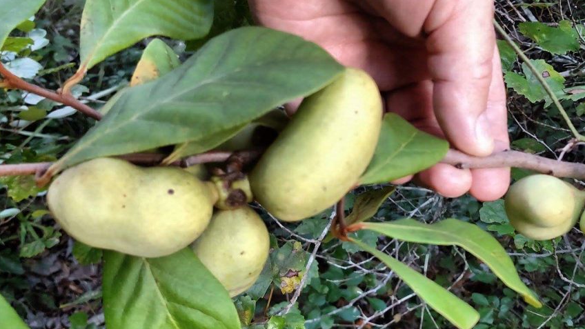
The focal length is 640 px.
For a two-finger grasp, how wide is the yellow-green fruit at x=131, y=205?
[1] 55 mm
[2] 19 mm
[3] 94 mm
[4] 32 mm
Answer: 4
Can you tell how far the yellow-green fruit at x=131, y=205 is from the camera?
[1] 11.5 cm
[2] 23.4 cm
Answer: 2
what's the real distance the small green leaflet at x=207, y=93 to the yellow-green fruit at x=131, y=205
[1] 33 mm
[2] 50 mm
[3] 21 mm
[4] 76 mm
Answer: 2
